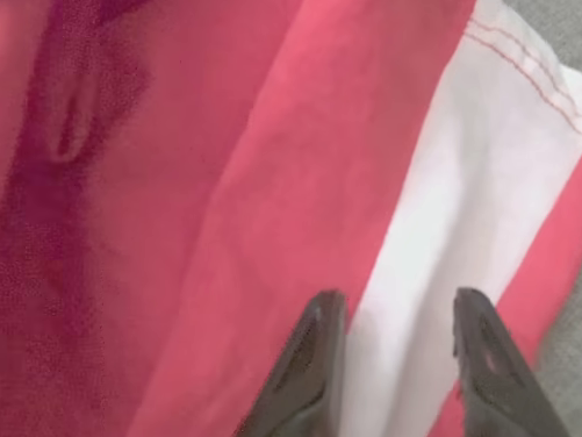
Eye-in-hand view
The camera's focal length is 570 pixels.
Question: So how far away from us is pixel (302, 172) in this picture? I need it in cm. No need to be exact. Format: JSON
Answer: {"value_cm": 11}

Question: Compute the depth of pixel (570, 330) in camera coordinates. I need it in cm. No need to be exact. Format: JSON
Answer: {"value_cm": 12}

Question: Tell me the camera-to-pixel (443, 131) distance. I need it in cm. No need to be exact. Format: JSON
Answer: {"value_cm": 12}

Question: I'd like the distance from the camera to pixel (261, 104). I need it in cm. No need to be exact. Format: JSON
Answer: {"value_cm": 11}

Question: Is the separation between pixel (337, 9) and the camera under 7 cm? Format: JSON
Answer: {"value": false}

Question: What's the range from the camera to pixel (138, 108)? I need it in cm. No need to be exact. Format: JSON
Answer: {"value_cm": 12}

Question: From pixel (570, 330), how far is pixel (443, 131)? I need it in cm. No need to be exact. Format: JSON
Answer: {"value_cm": 5}

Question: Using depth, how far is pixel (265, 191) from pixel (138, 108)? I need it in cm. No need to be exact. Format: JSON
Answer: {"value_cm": 3}

